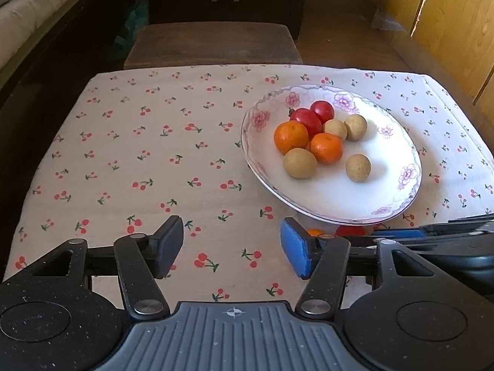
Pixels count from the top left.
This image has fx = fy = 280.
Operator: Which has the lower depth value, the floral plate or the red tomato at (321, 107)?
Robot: floral plate
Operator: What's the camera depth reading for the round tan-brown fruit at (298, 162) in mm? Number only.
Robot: 250
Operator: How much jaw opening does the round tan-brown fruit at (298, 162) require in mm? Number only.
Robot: 32
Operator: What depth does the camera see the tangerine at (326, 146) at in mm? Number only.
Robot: 259
